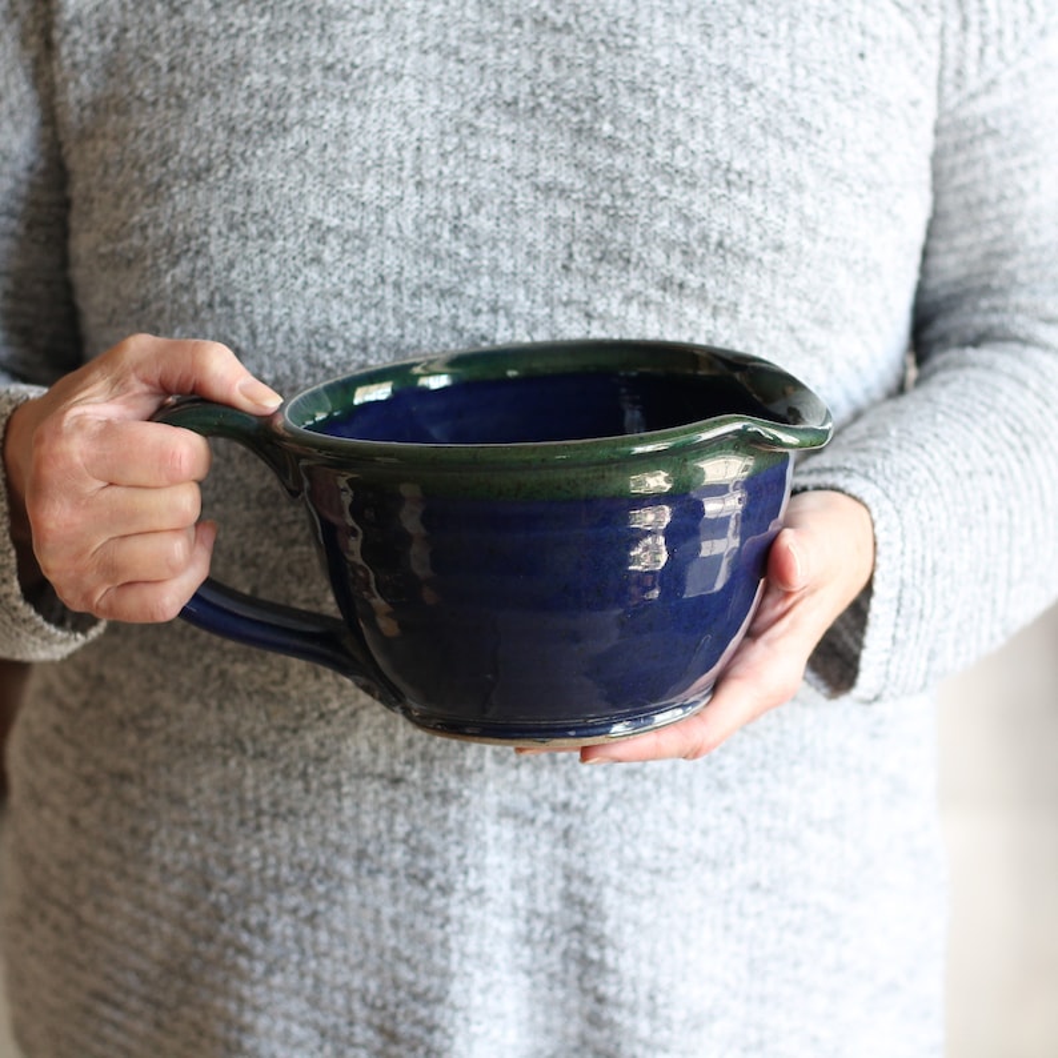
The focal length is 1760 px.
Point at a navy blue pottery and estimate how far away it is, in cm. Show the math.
Location: (532, 528)
Endpoints: (207, 581), (788, 496)
Apparent size = sqrt((788 - 207)^2 + (581 - 496)^2) = 587 px
Actual size ≈ 20.5 cm
Distance from the camera = focal length * actual size / apparent size = 1760 * 20.5 / 587 = 61.5 cm
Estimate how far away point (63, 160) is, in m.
0.82
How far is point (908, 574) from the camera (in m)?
0.75
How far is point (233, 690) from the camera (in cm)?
80.4
